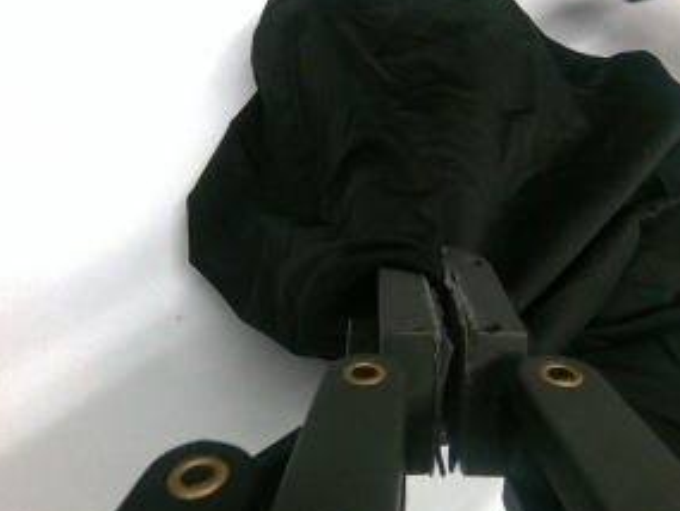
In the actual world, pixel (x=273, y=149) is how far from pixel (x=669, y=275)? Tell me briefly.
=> approx 17.2cm
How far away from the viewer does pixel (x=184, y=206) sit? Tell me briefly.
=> 20.6cm, roughly.
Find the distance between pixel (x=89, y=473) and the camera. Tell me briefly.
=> Its depth is about 16.0cm.
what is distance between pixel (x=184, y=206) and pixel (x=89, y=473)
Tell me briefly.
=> My estimate is 9.7cm.
